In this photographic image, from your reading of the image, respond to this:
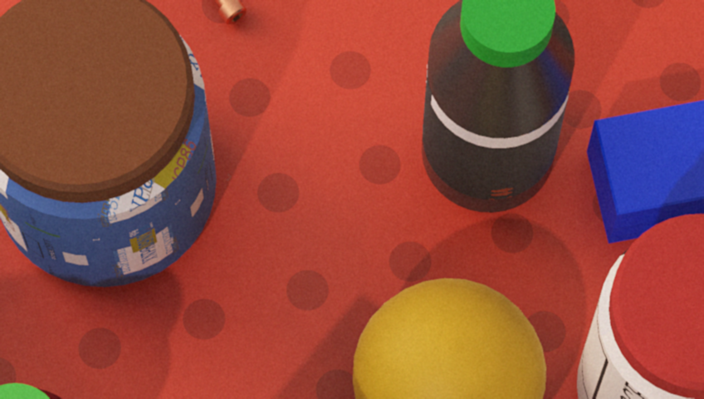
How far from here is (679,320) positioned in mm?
847

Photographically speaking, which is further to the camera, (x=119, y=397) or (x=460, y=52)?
(x=119, y=397)

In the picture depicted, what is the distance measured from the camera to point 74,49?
2.909 feet

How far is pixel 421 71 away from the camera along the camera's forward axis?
996 mm

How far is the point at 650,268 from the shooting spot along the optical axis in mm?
853

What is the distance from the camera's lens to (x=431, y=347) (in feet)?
2.930

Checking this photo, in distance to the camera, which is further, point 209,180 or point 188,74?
point 209,180

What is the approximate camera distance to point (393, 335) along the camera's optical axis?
901 mm

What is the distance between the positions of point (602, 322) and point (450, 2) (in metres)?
0.184

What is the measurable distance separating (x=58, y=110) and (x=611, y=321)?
7.61 inches

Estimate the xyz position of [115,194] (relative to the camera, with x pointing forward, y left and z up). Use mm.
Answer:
(881, 78, 2)

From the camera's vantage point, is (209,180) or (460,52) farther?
(209,180)

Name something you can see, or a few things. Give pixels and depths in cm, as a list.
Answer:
- bottle (495, 100): 88.2 cm

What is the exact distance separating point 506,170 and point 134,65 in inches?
5.49

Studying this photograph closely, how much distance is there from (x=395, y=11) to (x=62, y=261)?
0.534 feet

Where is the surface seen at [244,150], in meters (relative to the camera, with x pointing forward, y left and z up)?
(0.986, 0.040, 0.018)

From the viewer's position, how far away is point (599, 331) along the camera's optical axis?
2.848 ft

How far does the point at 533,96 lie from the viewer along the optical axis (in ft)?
2.899
